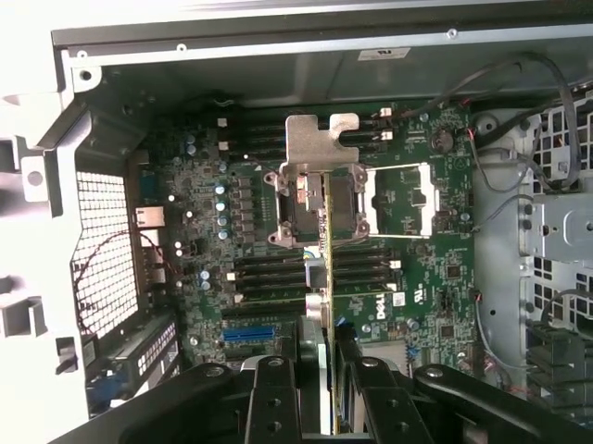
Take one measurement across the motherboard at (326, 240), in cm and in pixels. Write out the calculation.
True span ≈ 28.8 cm
Edges: (162, 245), (471, 236)
Span in pixels = sqrt((471 - 162)^2 + (245 - 236)^2) = 309 px
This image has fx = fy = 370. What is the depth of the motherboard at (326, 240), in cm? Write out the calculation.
Depth = focal length * true span / span in pixels = 370 * 28.8 / 309 = 34.5 cm
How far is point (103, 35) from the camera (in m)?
0.179
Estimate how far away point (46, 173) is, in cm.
20.0
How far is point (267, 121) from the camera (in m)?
0.330
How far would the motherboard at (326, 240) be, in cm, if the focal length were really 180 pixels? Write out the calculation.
Depth = focal length * true span / span in pixels = 180 * 28.8 / 309 = 16.8 cm
